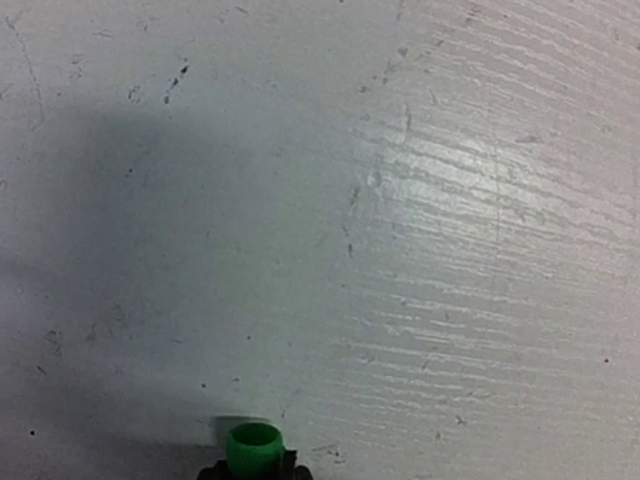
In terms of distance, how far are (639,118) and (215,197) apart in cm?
9.6

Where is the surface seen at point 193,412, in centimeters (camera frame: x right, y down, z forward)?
(-2.6, 3.6, 9.5)

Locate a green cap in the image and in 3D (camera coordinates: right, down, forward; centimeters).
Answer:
[253, 442], at (-1.2, 3.8, 8.5)

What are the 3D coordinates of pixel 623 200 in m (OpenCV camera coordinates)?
(0.069, -0.009, 0.095)

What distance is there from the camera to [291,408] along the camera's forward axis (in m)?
0.10

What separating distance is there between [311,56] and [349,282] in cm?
4.4

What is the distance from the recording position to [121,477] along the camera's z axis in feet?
0.32

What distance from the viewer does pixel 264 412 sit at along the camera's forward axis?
0.314 feet

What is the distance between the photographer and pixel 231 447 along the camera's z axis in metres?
0.08

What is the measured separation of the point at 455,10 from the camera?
9.0 cm

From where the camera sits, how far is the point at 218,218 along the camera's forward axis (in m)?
0.09

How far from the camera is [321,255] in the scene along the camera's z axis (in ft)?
0.30

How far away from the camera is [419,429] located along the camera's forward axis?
9.7 cm

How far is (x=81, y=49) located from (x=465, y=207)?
0.278ft

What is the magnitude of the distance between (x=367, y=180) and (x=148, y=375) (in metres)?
0.06
